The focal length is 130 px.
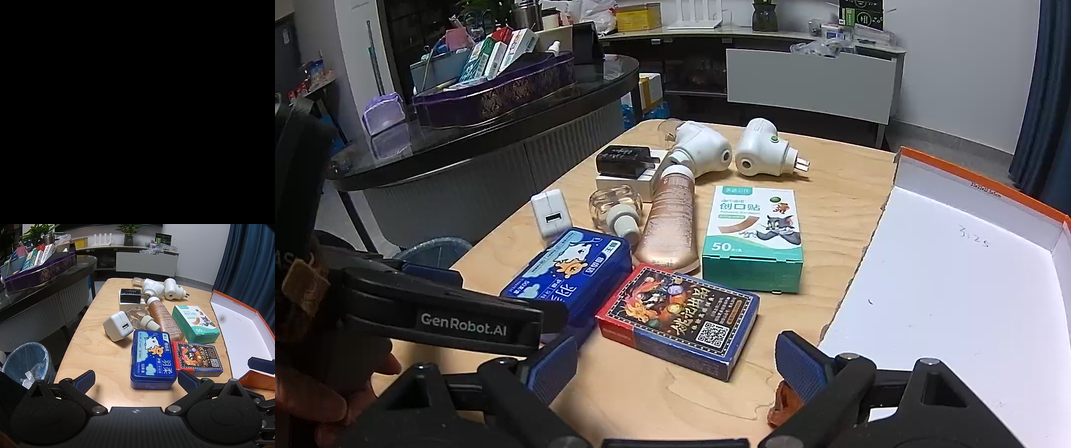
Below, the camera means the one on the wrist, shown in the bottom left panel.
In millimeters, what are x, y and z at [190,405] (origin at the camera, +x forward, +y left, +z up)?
(63, -30, -35)

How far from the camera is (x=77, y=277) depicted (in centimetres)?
31.5

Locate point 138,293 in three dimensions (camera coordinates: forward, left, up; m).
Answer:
(0.231, -0.004, 0.093)

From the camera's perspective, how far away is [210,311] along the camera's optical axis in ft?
1.066

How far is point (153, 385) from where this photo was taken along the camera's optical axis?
0.450ft

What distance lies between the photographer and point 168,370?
0.137 metres

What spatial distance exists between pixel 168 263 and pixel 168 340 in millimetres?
1194

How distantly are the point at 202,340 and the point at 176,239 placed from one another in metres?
1.662

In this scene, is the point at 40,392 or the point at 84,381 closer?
the point at 40,392

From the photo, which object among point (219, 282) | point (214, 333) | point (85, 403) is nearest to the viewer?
point (85, 403)

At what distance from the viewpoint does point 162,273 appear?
1136 mm

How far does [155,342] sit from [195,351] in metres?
0.065

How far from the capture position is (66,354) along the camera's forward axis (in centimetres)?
17.1

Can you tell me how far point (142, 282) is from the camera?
29.8 centimetres

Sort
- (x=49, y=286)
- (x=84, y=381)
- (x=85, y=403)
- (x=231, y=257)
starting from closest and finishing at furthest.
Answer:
(x=85, y=403) < (x=84, y=381) < (x=49, y=286) < (x=231, y=257)

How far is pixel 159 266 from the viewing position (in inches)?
42.46

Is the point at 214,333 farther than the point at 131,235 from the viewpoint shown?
No

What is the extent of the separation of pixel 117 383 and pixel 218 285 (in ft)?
6.098

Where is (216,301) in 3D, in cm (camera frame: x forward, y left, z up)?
(36.4, -27.2, 13.9)

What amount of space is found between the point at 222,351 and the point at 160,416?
22.0cm

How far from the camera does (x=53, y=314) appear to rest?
342mm

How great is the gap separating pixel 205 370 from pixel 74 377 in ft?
0.571

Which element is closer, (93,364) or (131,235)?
(93,364)
